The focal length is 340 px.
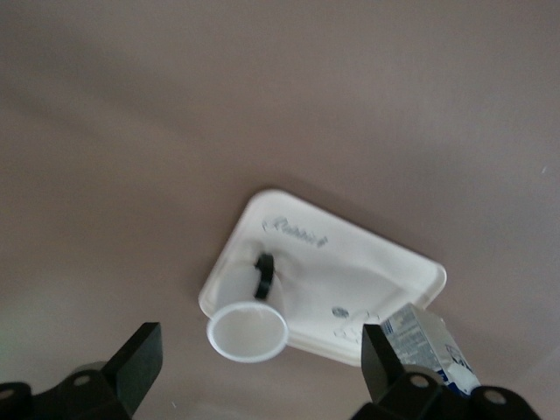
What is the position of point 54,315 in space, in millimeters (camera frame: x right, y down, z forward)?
(-323, 144, 476)

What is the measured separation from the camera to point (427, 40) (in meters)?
0.347

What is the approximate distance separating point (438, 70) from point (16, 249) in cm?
54.6

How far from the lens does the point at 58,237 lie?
0.422 metres

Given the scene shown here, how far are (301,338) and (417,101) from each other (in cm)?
37.2

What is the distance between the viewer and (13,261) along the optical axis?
1.420ft

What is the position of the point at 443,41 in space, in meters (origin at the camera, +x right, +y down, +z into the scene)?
(0.166, -0.178, 0.348)

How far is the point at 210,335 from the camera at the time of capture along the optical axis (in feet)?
1.299

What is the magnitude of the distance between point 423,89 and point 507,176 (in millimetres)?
165

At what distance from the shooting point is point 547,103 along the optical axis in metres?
0.385

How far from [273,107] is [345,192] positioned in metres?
0.135

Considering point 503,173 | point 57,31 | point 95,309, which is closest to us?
point 57,31

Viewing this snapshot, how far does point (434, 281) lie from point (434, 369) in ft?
0.595

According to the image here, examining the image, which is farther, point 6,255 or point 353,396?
point 353,396

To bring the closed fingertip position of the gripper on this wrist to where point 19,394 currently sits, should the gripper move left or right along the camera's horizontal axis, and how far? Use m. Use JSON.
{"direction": "left", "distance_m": 0.067}

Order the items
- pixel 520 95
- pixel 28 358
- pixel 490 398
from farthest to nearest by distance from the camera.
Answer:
pixel 28 358 → pixel 520 95 → pixel 490 398

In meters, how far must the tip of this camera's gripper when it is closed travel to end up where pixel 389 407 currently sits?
0.084

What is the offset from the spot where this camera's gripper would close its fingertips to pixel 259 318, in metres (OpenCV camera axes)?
(-0.021, 0.076, 0.284)

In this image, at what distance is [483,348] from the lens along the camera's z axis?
569 mm

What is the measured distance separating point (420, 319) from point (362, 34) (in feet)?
1.076

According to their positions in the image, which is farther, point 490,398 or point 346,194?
point 346,194

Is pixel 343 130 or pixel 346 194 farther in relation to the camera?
pixel 346 194

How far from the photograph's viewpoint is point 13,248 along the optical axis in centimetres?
42.4

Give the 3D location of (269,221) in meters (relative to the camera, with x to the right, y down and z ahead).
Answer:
(-0.016, 0.010, 0.429)

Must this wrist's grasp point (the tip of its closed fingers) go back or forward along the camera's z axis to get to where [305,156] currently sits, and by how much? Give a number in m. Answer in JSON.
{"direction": "forward", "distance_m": 0.232}

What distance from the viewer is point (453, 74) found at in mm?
364

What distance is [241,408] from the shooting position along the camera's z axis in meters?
0.598
